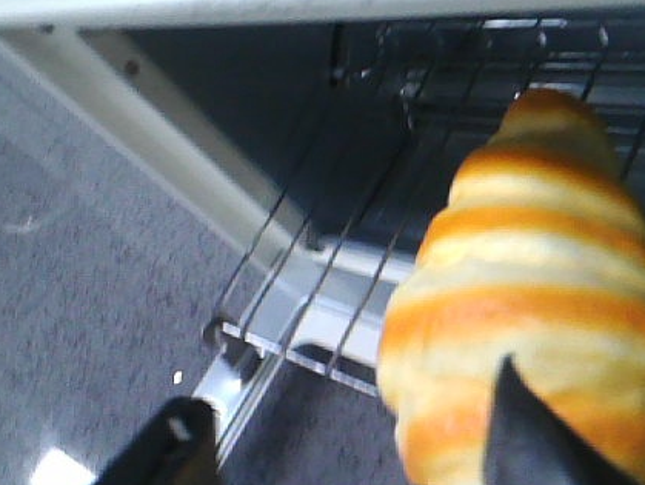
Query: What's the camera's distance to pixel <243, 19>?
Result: 16.0 cm
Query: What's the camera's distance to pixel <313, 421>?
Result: 32.8 cm
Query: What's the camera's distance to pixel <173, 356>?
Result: 39.9 cm
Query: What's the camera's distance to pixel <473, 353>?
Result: 16.6 cm
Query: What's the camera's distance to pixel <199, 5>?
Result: 16.5 cm
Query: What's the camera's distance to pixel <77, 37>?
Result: 23.8 cm
